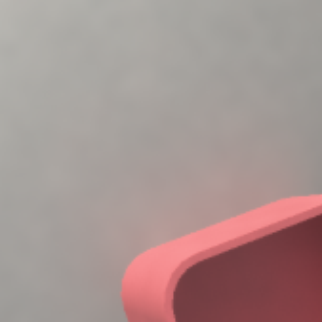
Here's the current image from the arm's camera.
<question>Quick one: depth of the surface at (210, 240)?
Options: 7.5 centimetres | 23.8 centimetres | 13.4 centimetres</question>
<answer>23.8 centimetres</answer>
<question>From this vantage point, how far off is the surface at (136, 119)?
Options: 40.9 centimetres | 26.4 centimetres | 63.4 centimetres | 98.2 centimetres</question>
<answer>26.4 centimetres</answer>
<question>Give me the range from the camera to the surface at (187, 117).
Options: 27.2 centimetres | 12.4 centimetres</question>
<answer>27.2 centimetres</answer>
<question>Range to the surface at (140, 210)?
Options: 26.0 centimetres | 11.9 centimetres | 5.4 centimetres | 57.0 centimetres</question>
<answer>26.0 centimetres</answer>
